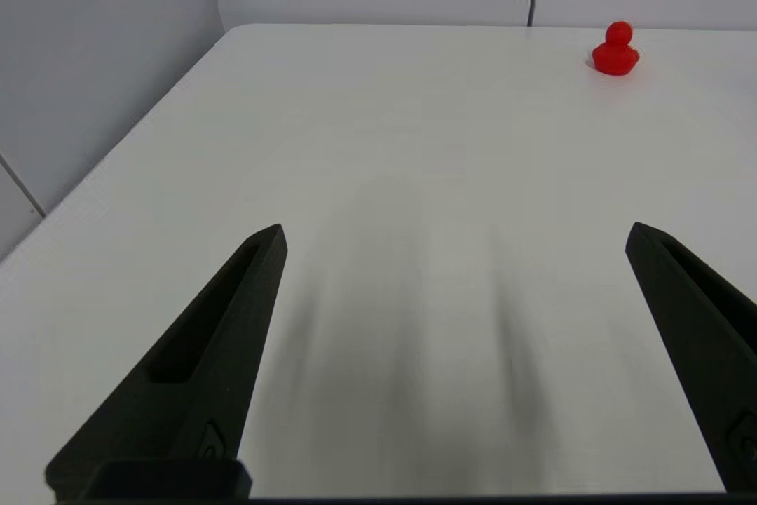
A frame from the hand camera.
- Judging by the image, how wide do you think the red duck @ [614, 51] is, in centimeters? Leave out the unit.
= 3.9
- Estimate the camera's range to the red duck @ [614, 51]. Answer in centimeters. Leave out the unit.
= 45.4
